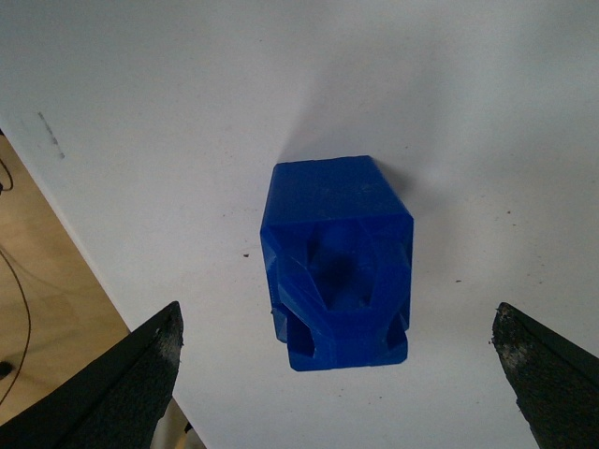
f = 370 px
Operator: Any tabletop in view?
Robot: Yes.
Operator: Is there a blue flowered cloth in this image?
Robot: No.
Operator: What's the depth to point (71, 194)?
Robot: 0.176 meters or so.
